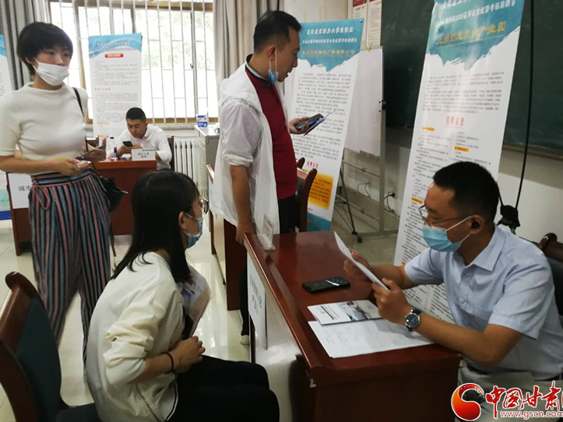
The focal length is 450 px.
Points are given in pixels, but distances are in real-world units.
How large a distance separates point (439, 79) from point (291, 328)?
143 centimetres

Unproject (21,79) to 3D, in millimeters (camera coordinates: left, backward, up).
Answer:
(2822, -4842, 1425)

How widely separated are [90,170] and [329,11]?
3.88 meters

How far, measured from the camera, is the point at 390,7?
3.64m

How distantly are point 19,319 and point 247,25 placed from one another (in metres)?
4.75

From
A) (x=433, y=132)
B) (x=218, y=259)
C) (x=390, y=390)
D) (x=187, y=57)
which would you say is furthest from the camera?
(x=187, y=57)

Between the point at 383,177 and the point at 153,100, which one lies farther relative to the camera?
the point at 153,100

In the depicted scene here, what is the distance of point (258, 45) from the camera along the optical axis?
1.87 metres

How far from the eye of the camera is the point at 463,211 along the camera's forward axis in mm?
1114

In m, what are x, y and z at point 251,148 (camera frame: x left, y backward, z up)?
(0.12, -1.85, 0.26)

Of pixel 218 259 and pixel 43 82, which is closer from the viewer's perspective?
pixel 43 82

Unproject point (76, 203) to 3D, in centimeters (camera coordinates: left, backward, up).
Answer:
(78, -171, 3)

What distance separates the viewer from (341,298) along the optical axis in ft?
3.88

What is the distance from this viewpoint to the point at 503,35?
158 cm

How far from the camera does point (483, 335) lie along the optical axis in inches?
38.7

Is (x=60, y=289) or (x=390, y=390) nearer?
(x=390, y=390)

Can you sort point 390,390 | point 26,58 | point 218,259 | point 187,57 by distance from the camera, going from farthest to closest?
1. point 187,57
2. point 218,259
3. point 26,58
4. point 390,390

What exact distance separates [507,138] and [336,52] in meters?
1.31

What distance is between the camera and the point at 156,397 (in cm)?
107

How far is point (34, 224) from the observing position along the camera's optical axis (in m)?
1.68

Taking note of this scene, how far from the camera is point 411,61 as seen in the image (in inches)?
133

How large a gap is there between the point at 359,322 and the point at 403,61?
2.90m

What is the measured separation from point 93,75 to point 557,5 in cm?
395
